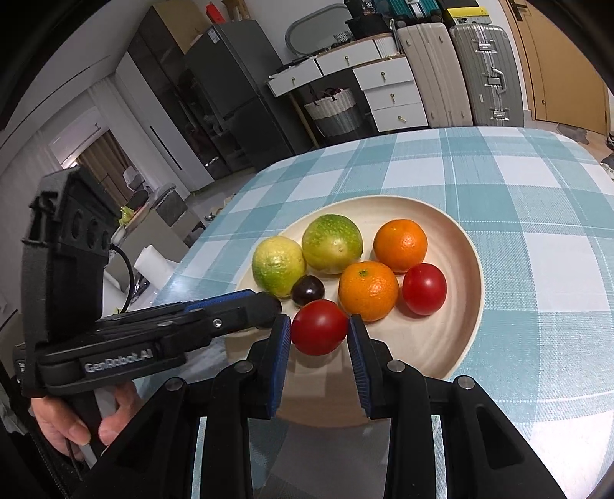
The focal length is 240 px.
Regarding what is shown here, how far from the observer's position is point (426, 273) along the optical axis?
12.8 centimetres

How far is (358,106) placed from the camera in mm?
1339

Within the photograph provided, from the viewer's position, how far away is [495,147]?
0.227 metres

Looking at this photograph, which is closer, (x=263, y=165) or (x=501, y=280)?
(x=501, y=280)

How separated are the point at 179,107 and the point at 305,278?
8.696 ft

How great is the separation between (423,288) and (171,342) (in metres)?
0.134

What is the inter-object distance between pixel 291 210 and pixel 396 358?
24.5 cm

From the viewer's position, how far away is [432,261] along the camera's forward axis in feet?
0.532

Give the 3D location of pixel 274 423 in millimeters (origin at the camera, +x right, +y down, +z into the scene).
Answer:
(-31, 109, 136)

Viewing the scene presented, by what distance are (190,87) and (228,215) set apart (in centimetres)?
216.4

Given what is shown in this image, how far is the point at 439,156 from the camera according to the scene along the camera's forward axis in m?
0.262

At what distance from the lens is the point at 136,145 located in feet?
6.741

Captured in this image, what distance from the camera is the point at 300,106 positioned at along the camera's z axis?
58.84 inches

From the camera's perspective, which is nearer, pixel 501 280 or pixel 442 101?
pixel 501 280

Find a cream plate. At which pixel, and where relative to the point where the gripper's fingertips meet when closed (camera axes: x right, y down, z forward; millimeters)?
(453, 346), offset (73, 7, -21)

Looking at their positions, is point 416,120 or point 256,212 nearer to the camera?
point 256,212

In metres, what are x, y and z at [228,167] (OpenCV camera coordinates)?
(-0.973, -1.059, 2.265)

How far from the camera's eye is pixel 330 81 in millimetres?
1453
